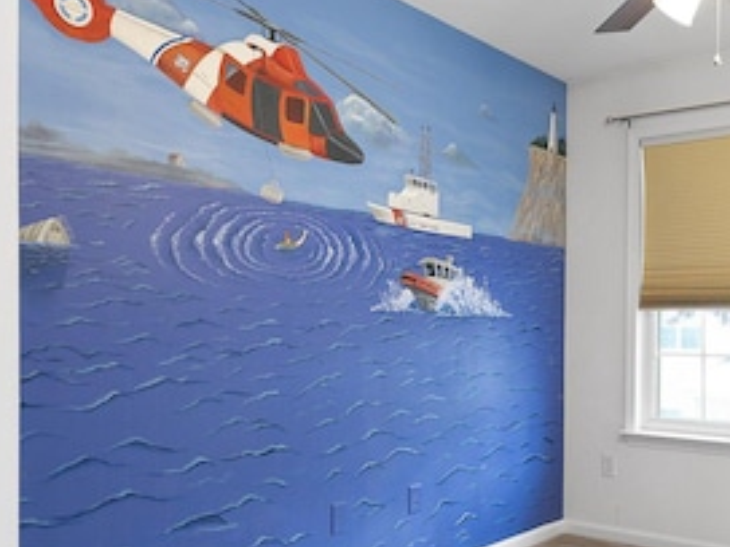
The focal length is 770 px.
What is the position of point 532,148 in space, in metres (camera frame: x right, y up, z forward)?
(0.94, 0.69, 4.27)

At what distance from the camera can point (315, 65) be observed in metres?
3.31

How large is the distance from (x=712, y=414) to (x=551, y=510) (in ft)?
3.58

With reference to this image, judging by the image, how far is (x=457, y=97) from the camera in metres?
3.87

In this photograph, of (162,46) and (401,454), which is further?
(401,454)

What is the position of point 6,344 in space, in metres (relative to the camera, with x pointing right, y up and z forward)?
(-0.77, -0.17, 1.95)

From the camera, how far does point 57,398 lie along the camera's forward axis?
2.54 meters

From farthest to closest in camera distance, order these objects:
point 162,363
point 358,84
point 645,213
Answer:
1. point 645,213
2. point 358,84
3. point 162,363

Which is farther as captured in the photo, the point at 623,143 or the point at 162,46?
the point at 623,143

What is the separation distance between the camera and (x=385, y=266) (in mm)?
3474

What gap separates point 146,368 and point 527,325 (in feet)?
7.02

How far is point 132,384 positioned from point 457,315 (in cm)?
161

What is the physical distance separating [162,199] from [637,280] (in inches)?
100

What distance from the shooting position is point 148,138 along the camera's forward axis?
2815 millimetres

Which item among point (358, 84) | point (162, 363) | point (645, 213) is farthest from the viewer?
point (645, 213)

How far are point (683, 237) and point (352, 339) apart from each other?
192 cm

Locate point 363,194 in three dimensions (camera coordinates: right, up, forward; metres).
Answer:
(0.02, 0.33, 3.43)

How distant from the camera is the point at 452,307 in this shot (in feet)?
12.3

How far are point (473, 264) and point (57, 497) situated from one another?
212 centimetres

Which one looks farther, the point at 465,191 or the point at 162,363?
the point at 465,191

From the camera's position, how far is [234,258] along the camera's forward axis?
2.99 metres

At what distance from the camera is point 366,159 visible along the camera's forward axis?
3.45 metres

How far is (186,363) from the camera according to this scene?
2.83 m
